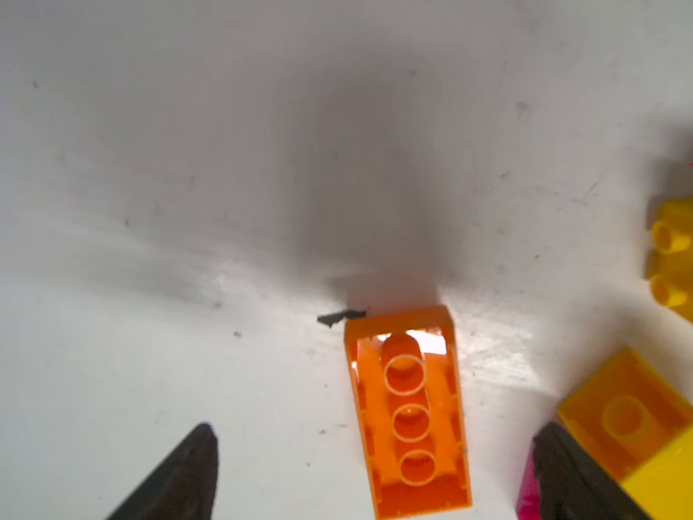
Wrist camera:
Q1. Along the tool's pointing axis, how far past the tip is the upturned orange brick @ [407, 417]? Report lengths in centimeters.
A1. around 2.5 cm

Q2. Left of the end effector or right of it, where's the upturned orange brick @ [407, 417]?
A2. right

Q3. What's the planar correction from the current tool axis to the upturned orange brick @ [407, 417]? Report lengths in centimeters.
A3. right: 1.2 cm, down: 2.3 cm

